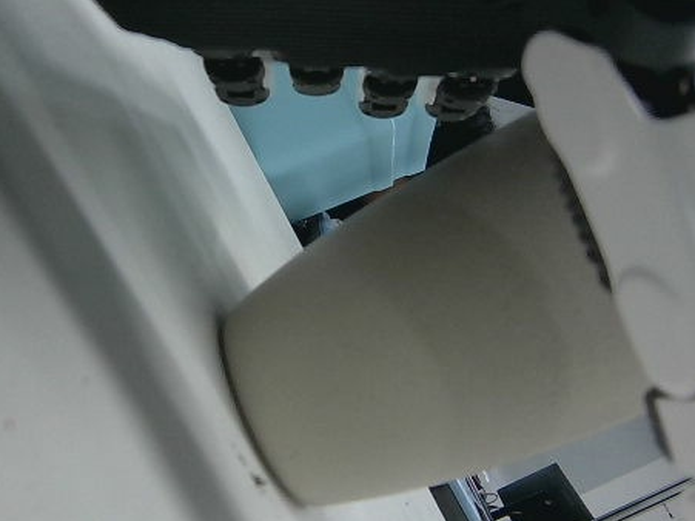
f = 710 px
**how far away is pixel [87, 268] from the camera in this shot
(in inches) Leave out the unit.**
4.5

**How far away does the cup @ [439, 336] sit from the point where this was shot, in inches? Leave out the unit.**
5.4

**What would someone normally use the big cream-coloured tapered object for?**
It looks like a cup, which is normally used for holding drinks.

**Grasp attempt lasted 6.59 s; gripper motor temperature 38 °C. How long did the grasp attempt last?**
The grasp attempt lasted 6.59 seconds.

**Are the camera and pixel [342, 418] separated by more than 7 inches?**
No.

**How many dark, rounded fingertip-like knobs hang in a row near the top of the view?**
Four

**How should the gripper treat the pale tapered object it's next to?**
Grip it gently, without squeezing hard

**Let me check the distance from the cup @ [439, 336] to pixel [87, 268]. (in inches) Leave out the unit.**
2.6

